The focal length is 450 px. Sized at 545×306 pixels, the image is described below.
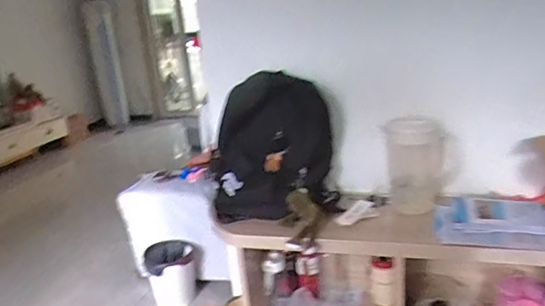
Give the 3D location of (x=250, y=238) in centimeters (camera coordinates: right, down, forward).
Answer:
(-5.8, 22.6, 118.1)

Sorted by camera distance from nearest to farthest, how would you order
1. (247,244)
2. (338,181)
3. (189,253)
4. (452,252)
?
1. (452,252)
2. (247,244)
3. (338,181)
4. (189,253)

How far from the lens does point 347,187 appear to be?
137.2cm

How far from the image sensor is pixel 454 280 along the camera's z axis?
1349mm

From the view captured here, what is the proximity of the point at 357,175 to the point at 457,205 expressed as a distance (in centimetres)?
29.2

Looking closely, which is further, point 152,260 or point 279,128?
point 152,260

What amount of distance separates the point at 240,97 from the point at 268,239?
37.7 centimetres

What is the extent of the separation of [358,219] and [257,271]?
342 millimetres

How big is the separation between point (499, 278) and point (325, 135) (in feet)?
2.157

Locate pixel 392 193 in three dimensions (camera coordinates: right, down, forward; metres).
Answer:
(0.332, 0.114, 1.247)

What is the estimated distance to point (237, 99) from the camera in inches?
46.40

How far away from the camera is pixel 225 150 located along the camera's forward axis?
1241mm

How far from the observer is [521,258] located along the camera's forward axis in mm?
1020

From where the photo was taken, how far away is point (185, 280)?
2.220 metres

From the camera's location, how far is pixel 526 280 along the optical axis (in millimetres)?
1238

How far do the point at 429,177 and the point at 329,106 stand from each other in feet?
1.400

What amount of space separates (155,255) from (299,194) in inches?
57.38

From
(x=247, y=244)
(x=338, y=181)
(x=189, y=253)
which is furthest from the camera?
(x=189, y=253)

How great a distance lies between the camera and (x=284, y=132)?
121.1cm

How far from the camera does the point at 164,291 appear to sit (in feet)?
7.372

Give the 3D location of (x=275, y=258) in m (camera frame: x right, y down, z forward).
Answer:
(0.008, 0.309, 1.319)
